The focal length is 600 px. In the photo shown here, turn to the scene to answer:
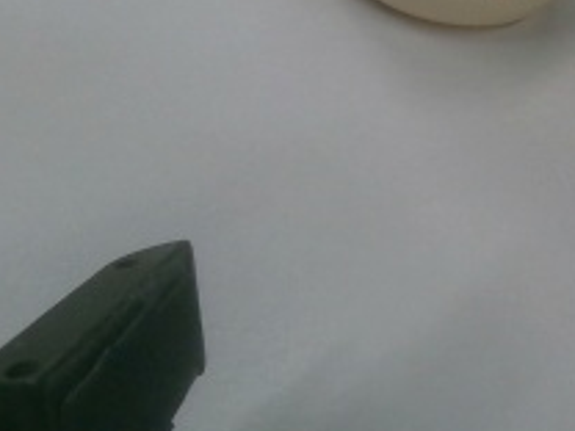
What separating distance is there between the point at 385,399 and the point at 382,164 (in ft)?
0.244

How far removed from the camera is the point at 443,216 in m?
0.168

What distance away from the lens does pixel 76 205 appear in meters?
0.168

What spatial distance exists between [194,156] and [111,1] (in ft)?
0.268

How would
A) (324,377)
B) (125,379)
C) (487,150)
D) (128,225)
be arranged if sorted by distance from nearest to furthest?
1. (125,379)
2. (324,377)
3. (128,225)
4. (487,150)

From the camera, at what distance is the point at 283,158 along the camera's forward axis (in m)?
0.180

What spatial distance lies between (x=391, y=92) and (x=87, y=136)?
0.094 meters

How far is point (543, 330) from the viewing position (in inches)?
5.68

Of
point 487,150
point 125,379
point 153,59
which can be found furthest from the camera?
point 153,59

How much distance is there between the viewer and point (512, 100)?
20.2cm

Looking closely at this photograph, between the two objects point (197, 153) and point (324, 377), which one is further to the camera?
point (197, 153)

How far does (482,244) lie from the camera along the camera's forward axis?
0.530 ft

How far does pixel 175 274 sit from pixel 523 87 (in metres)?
0.164

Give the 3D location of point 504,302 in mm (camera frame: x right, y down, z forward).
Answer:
(57, 23, 149)

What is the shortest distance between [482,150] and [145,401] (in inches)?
5.50

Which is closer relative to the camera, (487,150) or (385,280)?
(385,280)

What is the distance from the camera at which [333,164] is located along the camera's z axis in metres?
0.180

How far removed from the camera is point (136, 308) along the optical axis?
0.080 metres

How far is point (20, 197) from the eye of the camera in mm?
169

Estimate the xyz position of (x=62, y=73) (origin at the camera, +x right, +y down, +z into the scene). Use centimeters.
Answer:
(-6.7, -4.4, 20.1)

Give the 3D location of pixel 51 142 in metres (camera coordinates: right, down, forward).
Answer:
(-0.064, -0.020, 0.182)

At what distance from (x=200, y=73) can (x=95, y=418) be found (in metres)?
0.150
